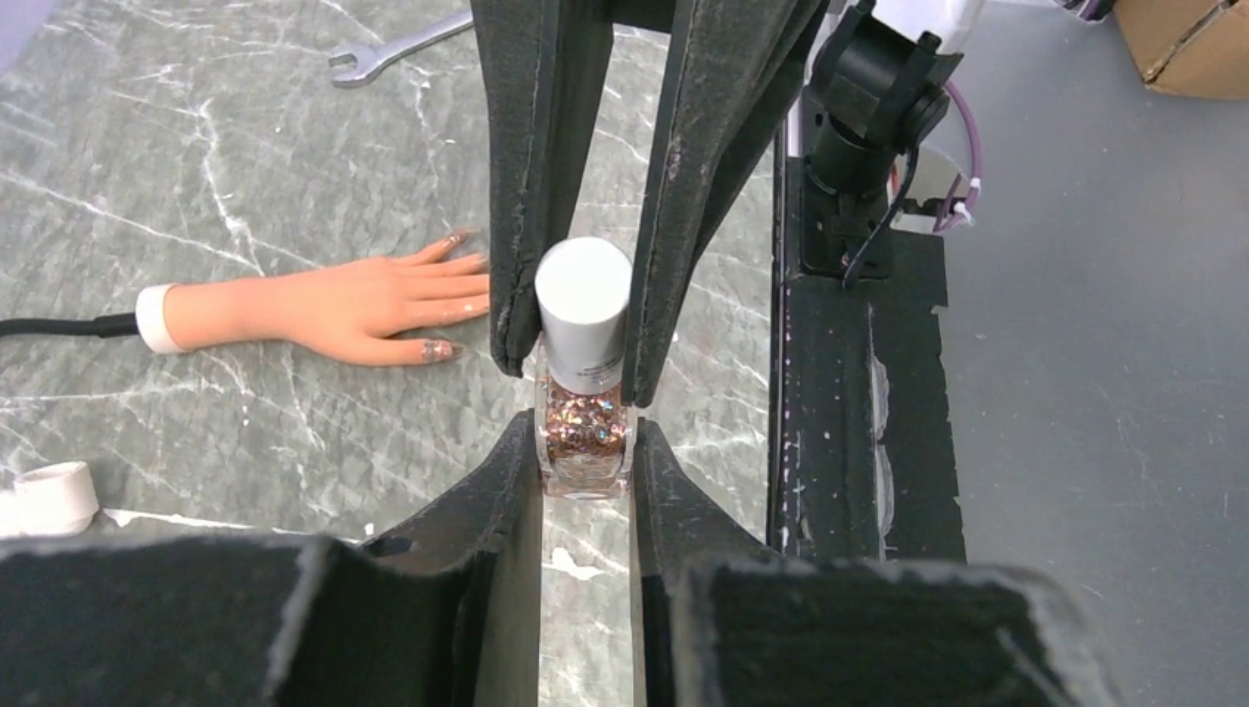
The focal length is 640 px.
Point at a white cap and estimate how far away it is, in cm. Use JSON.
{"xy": [583, 279], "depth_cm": 9.7}
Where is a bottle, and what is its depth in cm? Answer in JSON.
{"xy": [583, 416], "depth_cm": 11.3}
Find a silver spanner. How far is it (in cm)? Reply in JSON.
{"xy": [370, 58], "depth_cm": 58.6}
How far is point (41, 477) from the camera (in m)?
0.383
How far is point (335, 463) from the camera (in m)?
0.427
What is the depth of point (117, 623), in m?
0.032
